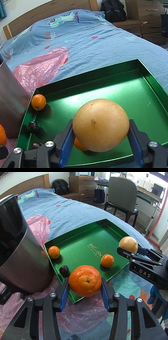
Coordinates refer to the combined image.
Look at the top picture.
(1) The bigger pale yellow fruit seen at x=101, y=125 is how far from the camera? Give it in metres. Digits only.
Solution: 0.085
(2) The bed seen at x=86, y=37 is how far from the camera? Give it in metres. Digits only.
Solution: 0.696
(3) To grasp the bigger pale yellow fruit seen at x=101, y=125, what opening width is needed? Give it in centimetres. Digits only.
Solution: 5.1
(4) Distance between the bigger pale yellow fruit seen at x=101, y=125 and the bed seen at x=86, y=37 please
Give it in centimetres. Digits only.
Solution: 72.9
